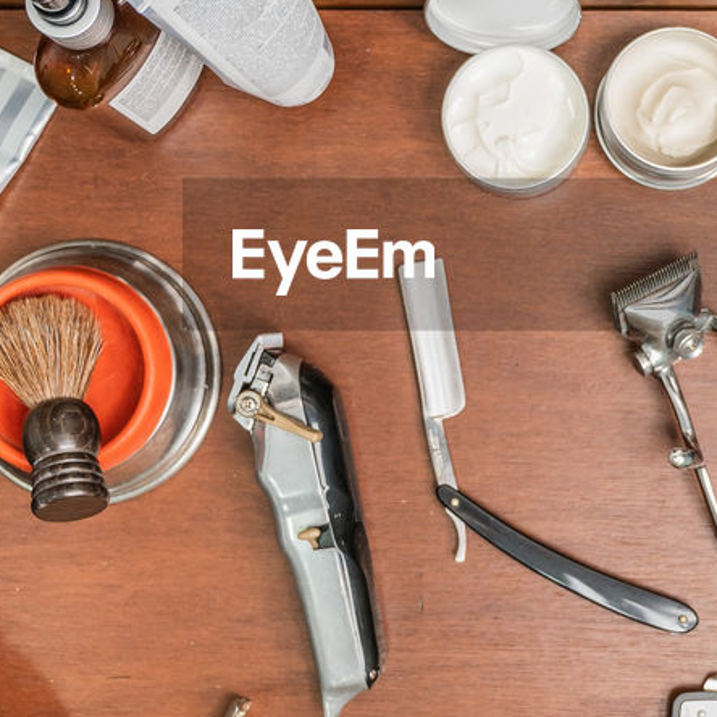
The distance from the camera to pixel (512, 462) is 56.0 centimetres.
The camera's distance to the metal shaving bowl at pixel (183, 359) comes out to 55.6 centimetres.
The metal shaving bowl at pixel (183, 359) and pixel (512, 462) are 14.6 centimetres apart.
Between pixel (302, 485) and pixel (68, 192), the distance is 16.8 centimetres.
The camera is separated from pixel (68, 192) by 57.9 centimetres.
